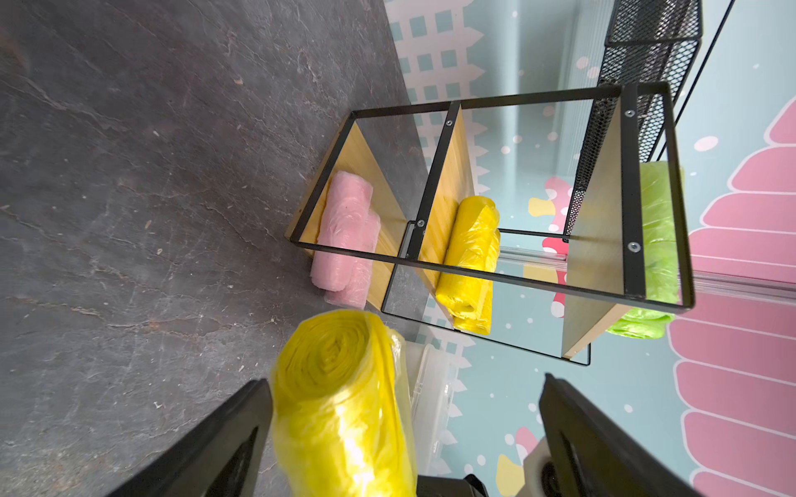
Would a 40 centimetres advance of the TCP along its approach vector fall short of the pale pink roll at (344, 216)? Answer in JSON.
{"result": false}
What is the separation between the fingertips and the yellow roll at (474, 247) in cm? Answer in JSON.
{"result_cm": 25}
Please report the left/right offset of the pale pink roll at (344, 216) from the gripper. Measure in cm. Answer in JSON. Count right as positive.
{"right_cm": -7}
